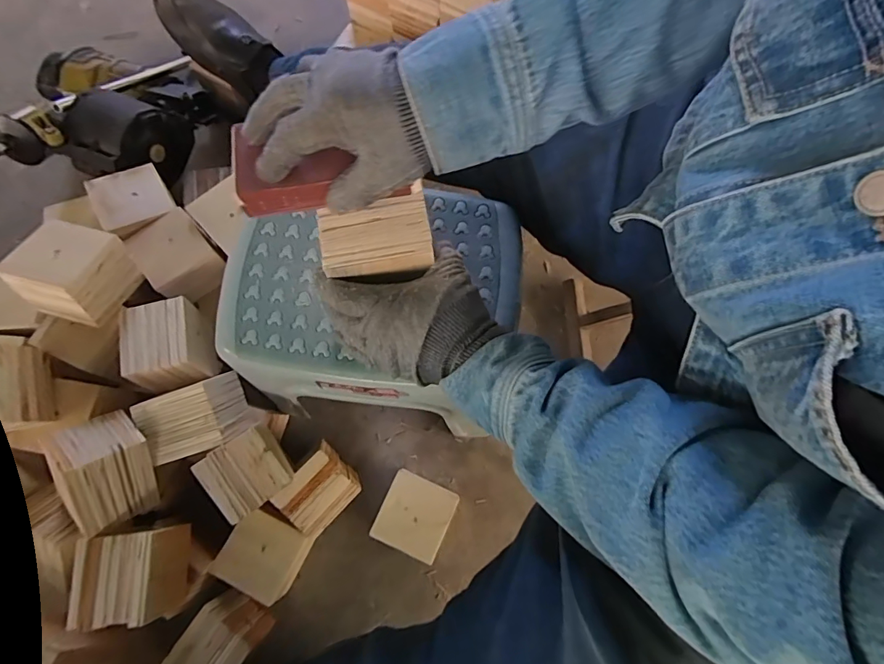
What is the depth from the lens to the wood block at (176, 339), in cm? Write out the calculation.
Opposite edges: (119, 363), (222, 363)
Actual size across the line of sight ≈ 13.7 cm
Size in pixels = 222 − 119 = 103 px
Focal length ≈ 460 px
Depth = focal length × actual size / size in pixels = 460 × 13.7 / 103 = 61.2 cm
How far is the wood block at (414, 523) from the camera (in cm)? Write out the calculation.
Opposite edges: (432, 482), (400, 551)
Actual size across the line of sight ≈ 11.1 cm
Size in pixels = √((432 − 400)² + (551 − 482)²) = 76 px
Depth = focal length × actual size / size in pixels = 460 × 11.1 / 76 = 67.2 cm
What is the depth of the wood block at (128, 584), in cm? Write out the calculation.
Opposite edges: (72, 577), (188, 577)
Actual size across the line of sight ≈ 14.1 cm
Size in pixels = 188 − 72 = 116 px
Depth = focal length × actual size / size in pixels = 460 × 14.1 / 116 = 55.9 cm
